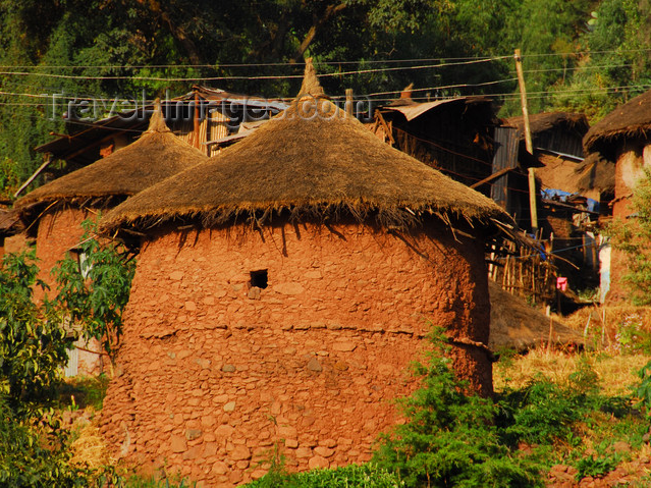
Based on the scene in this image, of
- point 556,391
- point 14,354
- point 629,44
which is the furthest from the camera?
point 629,44

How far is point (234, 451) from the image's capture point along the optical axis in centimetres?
1008

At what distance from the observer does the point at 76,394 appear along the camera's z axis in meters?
14.1

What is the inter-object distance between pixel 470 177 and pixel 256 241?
12.0 metres

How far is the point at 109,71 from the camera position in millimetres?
27472

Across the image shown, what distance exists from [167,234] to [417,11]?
20527 mm

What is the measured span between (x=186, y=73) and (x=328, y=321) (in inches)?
792

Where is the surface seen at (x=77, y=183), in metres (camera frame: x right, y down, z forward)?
(-4.91, -1.19, 16.90)

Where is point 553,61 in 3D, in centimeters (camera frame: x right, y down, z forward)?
(1007, -805, 3736)

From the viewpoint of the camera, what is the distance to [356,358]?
33.5 ft

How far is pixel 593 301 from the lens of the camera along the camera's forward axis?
72.0 ft

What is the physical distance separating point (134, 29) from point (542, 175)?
15.3 m

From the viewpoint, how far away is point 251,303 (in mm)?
10456

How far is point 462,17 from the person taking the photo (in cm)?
3809

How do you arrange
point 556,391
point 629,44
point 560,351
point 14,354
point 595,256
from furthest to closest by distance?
point 629,44 > point 595,256 > point 560,351 > point 556,391 > point 14,354

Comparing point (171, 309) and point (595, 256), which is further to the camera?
point (595, 256)

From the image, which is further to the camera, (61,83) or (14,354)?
(61,83)

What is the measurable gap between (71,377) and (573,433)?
9.56 meters

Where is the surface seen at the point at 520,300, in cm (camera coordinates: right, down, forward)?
(425, 122, 1850)

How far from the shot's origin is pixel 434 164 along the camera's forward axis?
20.5 m

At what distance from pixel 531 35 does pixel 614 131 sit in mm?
18695

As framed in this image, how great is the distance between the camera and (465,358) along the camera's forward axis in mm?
10738

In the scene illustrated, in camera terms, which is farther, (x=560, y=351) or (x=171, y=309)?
(x=560, y=351)
